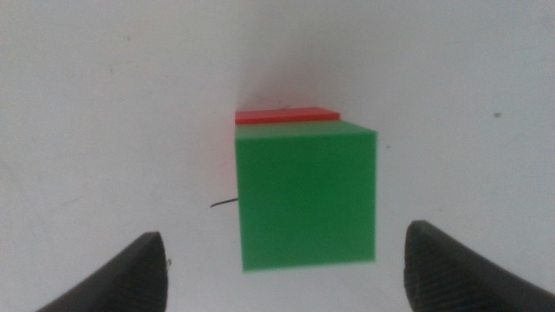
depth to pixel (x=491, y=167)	25 cm.
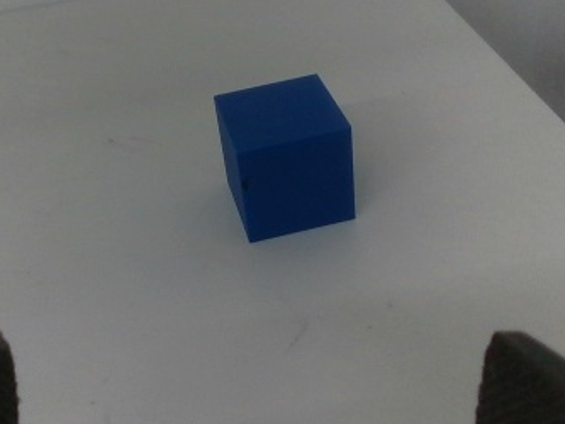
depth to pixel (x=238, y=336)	31 cm.
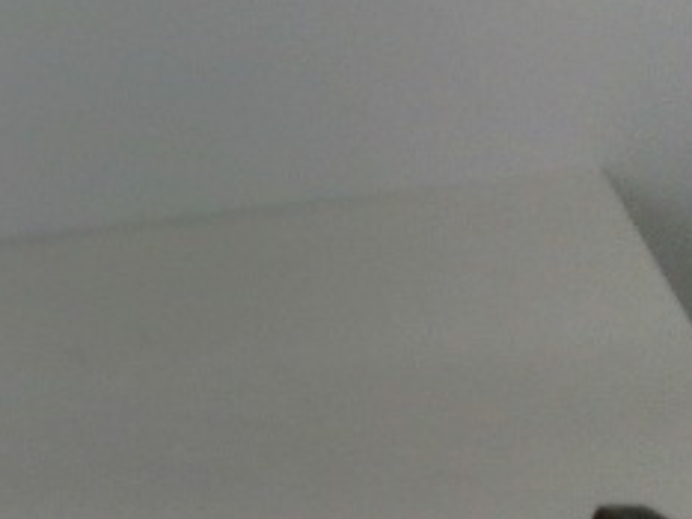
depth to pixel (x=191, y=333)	60 cm.
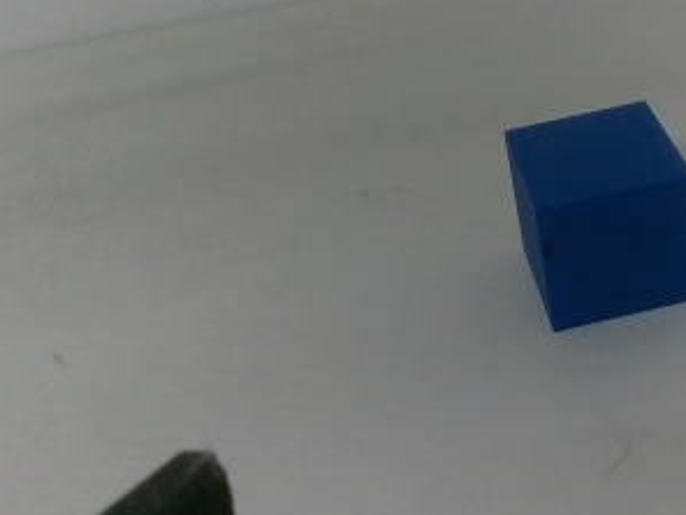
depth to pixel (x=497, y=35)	54 cm.
